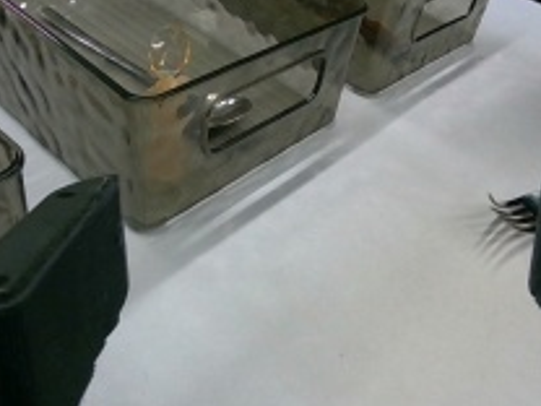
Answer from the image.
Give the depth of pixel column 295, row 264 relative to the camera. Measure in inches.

10 in

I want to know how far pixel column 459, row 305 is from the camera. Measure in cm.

26 cm

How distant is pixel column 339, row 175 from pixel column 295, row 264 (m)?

0.07 m

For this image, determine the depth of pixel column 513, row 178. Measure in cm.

33 cm

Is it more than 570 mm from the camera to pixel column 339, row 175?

no

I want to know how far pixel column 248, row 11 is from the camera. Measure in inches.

14 in

